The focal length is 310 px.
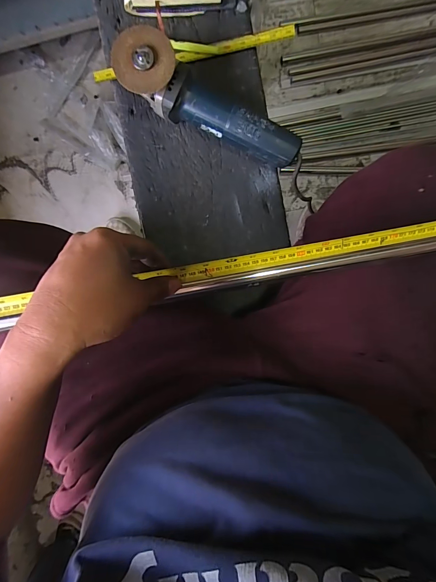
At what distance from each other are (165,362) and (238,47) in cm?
50.7

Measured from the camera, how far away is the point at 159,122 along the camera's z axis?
0.523 metres

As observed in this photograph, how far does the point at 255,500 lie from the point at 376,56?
1.093m

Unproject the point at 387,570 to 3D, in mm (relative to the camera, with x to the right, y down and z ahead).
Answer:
(108, 179, 198)

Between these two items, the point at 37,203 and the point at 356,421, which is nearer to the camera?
the point at 356,421

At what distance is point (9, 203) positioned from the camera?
0.936 metres

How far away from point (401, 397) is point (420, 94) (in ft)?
3.012

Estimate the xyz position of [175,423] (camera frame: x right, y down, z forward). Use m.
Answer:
(-0.042, 0.130, 0.306)

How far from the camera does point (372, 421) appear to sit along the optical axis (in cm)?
30.1

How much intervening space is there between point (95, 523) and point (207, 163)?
0.507 metres

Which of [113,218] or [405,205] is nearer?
[405,205]

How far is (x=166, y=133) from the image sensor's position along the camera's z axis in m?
0.525

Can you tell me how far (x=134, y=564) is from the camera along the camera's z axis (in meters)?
0.221

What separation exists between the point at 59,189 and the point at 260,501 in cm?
97.7

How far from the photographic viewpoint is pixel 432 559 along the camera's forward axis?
0.208m

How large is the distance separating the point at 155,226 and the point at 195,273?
247 mm

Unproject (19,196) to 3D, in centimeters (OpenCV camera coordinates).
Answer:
(-60.0, -28.4, 93.4)

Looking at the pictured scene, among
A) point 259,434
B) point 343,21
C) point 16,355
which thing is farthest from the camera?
point 343,21

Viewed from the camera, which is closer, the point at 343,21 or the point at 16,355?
the point at 16,355

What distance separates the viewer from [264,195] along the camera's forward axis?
53.4 centimetres

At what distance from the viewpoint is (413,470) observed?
0.279 meters

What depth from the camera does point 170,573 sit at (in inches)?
8.26

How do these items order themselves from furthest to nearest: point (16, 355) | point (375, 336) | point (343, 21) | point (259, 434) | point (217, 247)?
point (343, 21) > point (217, 247) > point (375, 336) > point (259, 434) > point (16, 355)
